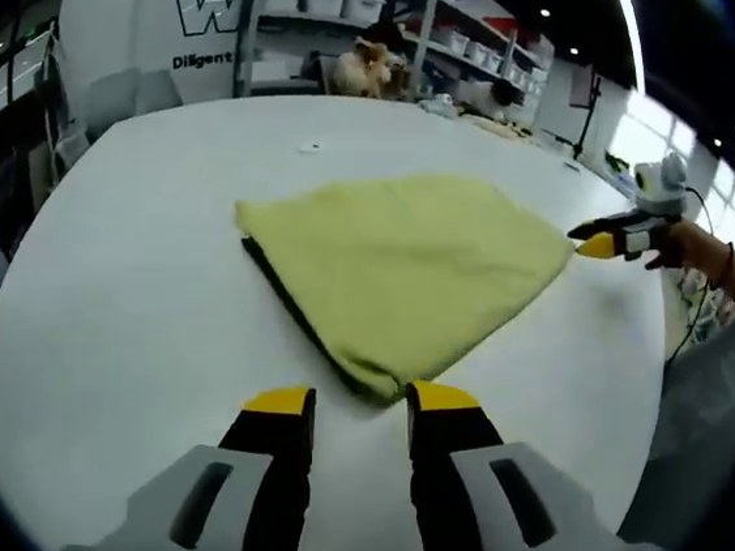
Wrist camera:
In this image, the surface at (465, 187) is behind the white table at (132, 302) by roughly 23.0 cm.
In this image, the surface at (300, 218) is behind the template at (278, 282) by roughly 5.6 cm.
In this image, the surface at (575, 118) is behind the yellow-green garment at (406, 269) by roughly 292.1 cm.
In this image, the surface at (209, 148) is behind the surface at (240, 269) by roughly 16.4 cm.
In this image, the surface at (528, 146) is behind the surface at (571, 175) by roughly 15.1 cm.
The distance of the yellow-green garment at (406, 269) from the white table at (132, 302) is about 21.3 cm.
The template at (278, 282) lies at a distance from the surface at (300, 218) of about 8.0 cm.
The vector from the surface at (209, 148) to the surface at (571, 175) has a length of 115.6 cm.
